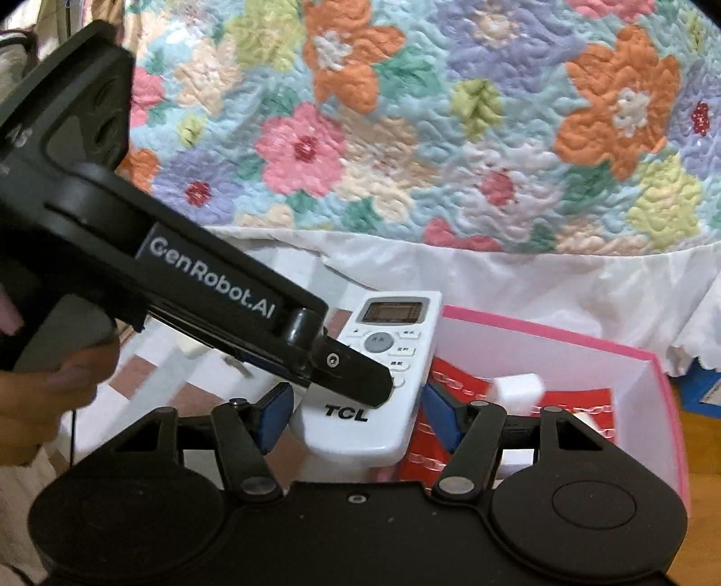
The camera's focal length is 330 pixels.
[request] Need depth of the red card @ column 572, row 401 from the camera. Tell me briefly.
[reply] Approximately 33.8 centimeters.
[request] At which pixel can you see a white cube-shaped plug, and how far away, in cm?
[reply] column 518, row 390, 31.6 centimeters
